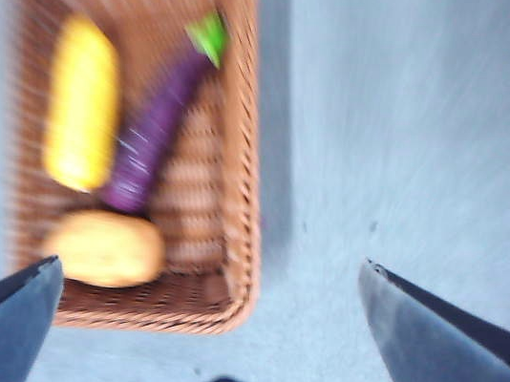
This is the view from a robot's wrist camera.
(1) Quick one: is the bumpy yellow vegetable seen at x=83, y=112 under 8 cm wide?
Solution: yep
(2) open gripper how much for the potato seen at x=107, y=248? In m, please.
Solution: 0.054
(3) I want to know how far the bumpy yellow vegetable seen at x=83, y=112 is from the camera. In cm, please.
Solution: 33.4
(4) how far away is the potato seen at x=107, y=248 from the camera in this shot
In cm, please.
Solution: 30.5
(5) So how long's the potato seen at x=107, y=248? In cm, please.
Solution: 9.4
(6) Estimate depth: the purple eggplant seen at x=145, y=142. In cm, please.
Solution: 32.2
